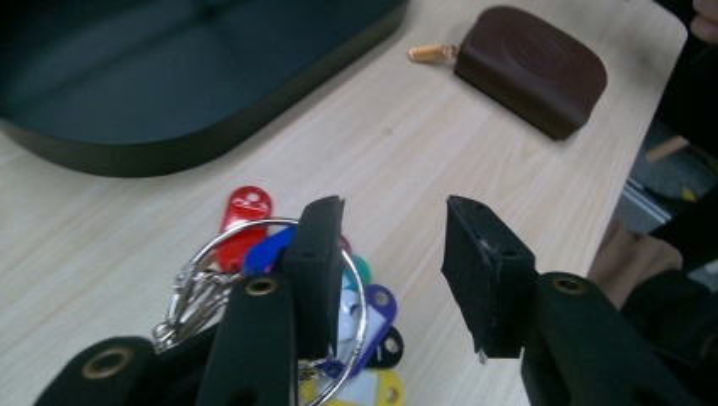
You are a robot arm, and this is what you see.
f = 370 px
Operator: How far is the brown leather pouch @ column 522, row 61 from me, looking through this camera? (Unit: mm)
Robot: Along the camera's viewing axis, the brown leather pouch @ column 522, row 61 is 259 millimeters out.
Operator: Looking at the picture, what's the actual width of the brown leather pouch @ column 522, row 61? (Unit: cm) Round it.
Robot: The real width of the brown leather pouch @ column 522, row 61 is roughly 10 centimeters.
